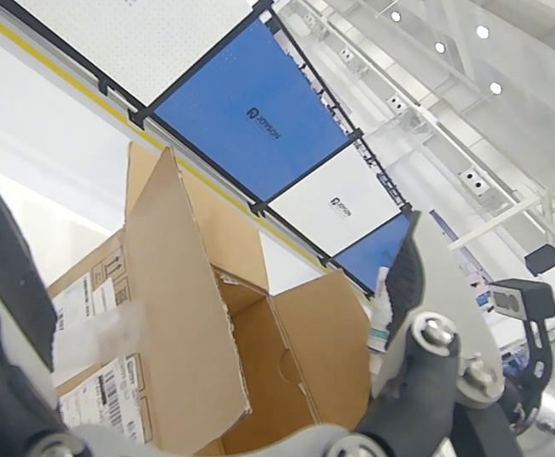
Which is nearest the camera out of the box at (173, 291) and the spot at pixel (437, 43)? box at (173, 291)
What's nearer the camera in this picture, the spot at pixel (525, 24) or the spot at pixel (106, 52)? spot at pixel (106, 52)
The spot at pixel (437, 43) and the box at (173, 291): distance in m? 9.4
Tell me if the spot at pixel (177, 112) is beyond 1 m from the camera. Yes.
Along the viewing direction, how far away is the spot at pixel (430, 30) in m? 8.2
